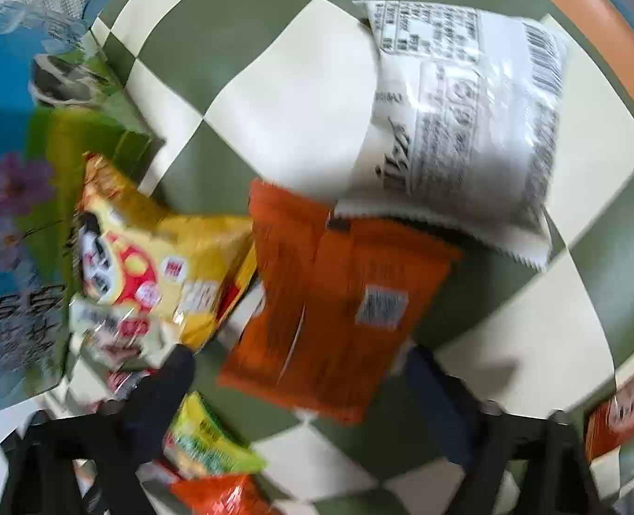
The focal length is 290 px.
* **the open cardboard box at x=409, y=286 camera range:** not in this picture
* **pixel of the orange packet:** x=329, y=305
